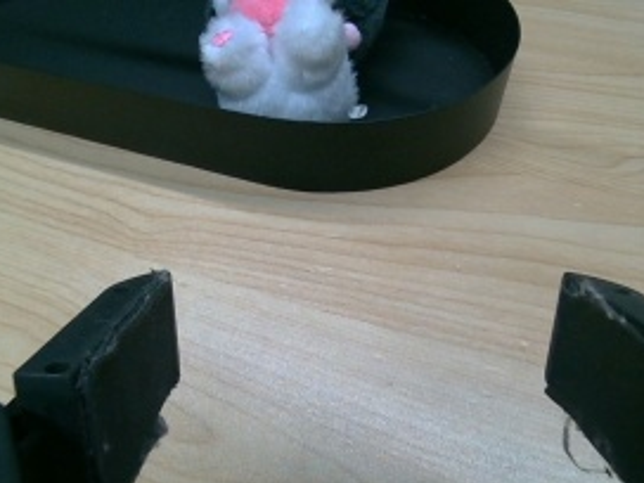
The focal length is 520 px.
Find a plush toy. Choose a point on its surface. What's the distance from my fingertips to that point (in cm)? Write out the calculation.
Where the fingertips would meet: pixel (361, 313), depth ≈ 11.2 cm
Plush toy: pixel (278, 43), depth ≈ 16.8 cm
Ahead = object depth − fingertip depth = 16.8 − 11.2 = 5.6 cm
Right of the fingertips ≈ -2.3 cm
Down from the fingertips ≈ -8.5 cm
Total distance = √(ahead² + right² + down²) = √(5.6² + (-2.3)² + (-8.5)²) = 10.4 cm
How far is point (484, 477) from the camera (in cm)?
12.7
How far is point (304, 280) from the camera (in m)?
0.17
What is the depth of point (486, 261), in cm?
17.0
